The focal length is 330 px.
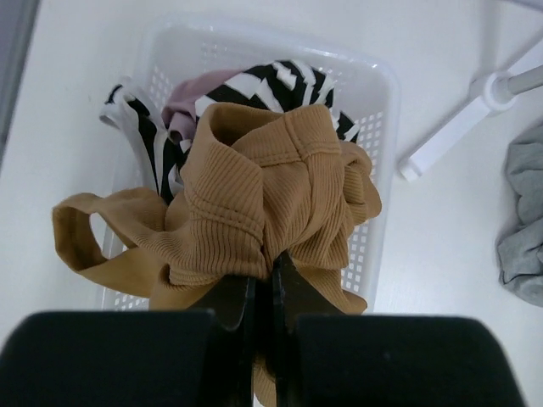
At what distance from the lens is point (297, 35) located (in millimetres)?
331

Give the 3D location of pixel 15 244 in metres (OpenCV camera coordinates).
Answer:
(-0.301, 0.045, 0.383)

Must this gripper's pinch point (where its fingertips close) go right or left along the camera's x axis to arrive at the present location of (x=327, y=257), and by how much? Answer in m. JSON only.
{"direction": "right", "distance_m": 0.026}

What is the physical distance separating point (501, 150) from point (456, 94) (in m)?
0.106

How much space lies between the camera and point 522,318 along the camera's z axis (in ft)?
1.574

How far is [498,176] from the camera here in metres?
0.478

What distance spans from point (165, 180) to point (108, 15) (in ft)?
0.852

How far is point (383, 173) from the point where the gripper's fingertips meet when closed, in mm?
231

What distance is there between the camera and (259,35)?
32.2 cm

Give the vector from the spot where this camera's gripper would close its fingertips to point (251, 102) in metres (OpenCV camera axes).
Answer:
(-0.017, -0.112, 0.143)

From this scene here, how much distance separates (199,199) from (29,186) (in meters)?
0.384

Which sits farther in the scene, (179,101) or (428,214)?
(428,214)

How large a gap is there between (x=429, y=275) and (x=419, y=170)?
0.484 ft

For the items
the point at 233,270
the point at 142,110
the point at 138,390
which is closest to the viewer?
the point at 138,390

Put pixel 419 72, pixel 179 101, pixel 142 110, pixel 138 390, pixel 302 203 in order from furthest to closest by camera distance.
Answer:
1. pixel 419 72
2. pixel 179 101
3. pixel 142 110
4. pixel 302 203
5. pixel 138 390

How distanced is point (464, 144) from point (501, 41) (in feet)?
0.545

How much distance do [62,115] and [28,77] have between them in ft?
0.192

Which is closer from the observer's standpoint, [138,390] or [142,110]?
[138,390]

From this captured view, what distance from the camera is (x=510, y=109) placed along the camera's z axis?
18.99 inches

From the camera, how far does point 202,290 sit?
109mm

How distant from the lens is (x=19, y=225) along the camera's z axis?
38.4 cm

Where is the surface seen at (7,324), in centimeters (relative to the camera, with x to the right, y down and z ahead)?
(-31.0, 13.7, 38.1)

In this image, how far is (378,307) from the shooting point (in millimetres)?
448

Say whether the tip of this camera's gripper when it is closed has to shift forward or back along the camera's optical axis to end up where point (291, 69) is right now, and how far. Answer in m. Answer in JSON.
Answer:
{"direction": "forward", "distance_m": 0.163}

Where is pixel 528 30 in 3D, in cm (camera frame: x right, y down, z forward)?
(37.9, -26.3, 48.7)

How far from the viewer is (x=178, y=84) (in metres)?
0.347

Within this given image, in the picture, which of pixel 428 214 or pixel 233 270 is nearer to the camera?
pixel 233 270
